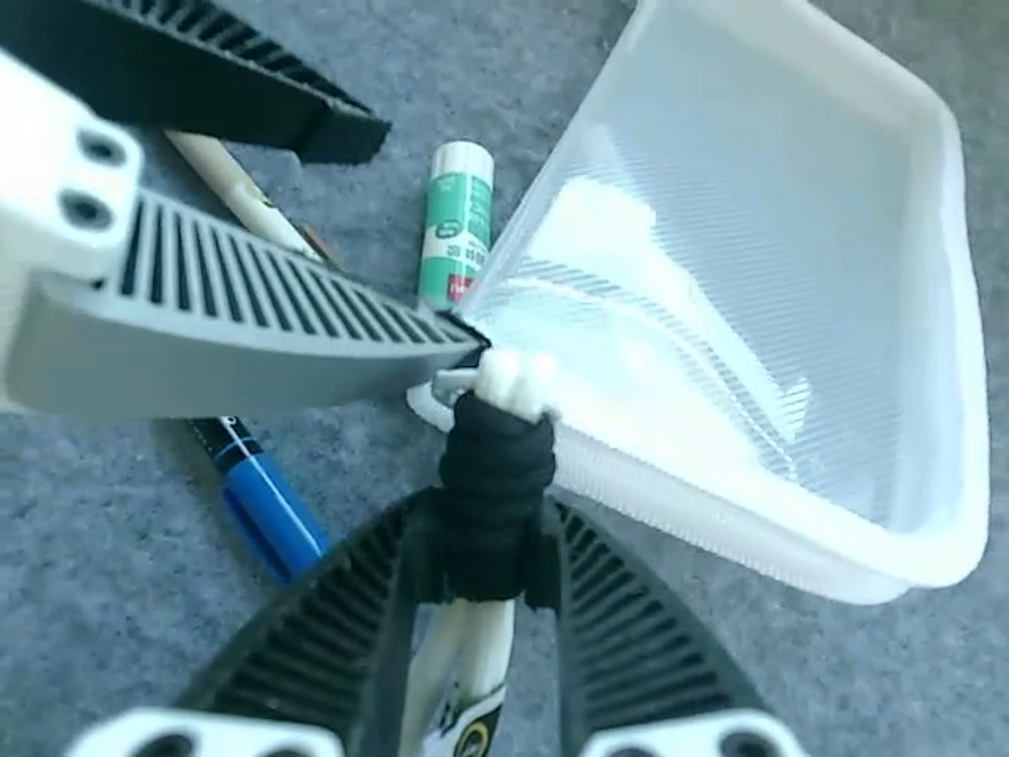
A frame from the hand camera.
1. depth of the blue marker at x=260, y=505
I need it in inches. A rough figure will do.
approximately 7in
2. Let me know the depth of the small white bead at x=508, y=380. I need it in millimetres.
approximately 107mm
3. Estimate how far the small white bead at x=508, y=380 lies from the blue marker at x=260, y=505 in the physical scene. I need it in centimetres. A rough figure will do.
approximately 9cm
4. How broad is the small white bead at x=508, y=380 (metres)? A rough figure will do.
approximately 0.01m
